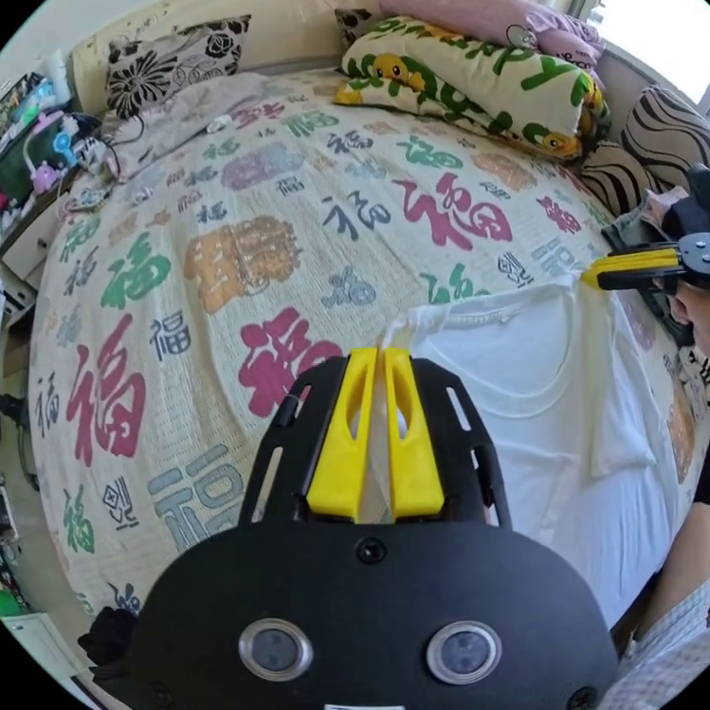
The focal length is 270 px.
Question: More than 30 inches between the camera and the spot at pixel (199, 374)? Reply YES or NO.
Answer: NO

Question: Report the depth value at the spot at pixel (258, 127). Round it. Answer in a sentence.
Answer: By my estimate, the spot at pixel (258, 127) is 20 inches from the camera.

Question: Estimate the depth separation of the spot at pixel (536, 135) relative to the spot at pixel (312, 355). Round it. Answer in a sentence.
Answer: The spot at pixel (536, 135) is farther from the camera than the spot at pixel (312, 355) by 6 inches.

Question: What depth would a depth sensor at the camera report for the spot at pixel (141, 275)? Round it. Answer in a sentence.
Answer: In camera coordinates, the spot at pixel (141, 275) has a depth of 14 inches.

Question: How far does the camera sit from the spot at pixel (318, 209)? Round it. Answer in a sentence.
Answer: The distance from the camera to the spot at pixel (318, 209) is 15 inches.

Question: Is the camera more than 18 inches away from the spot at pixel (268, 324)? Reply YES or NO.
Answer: NO

